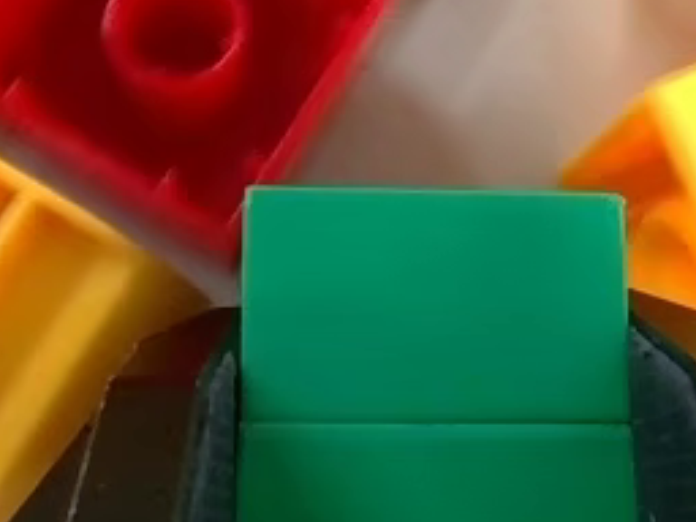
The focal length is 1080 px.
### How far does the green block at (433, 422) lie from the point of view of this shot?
Approx. 0.085 m

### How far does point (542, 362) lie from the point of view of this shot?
Approx. 0.085 m

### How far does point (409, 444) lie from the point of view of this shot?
Approx. 0.084 m

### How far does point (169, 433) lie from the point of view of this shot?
Approx. 0.073 m

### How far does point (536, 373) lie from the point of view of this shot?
Approx. 0.085 m

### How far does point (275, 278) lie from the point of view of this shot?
Approx. 0.087 m

